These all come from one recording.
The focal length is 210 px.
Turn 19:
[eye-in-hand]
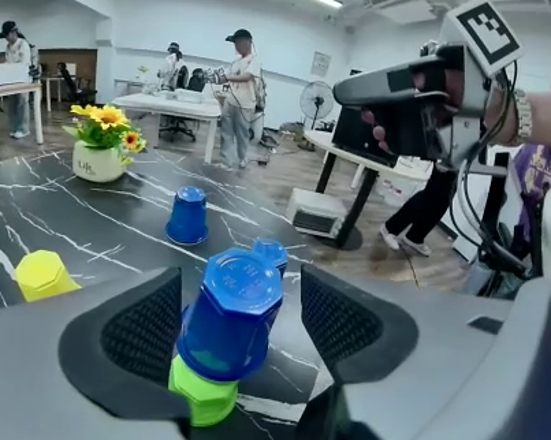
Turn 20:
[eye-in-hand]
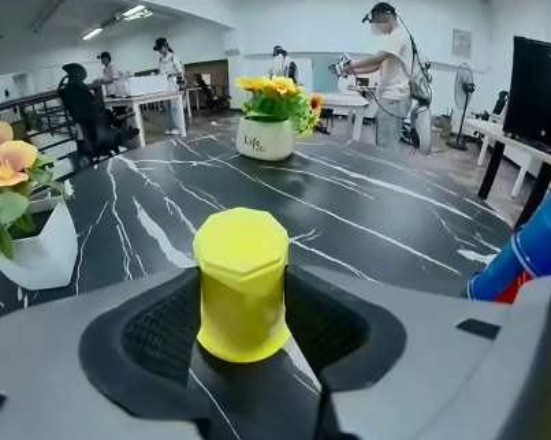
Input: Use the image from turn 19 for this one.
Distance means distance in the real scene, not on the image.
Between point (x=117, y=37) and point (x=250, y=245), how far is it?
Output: 5.70 metres
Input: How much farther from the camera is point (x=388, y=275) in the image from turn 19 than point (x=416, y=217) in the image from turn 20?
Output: 1.36 metres
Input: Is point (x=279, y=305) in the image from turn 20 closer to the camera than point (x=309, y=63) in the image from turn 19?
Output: yes
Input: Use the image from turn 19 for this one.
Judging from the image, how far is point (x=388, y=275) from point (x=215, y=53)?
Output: 5.08 metres
